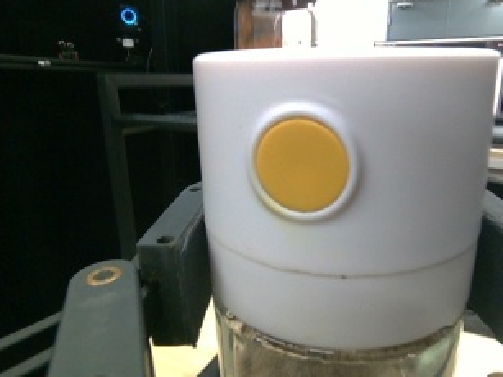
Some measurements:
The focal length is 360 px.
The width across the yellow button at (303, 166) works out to 15 mm.
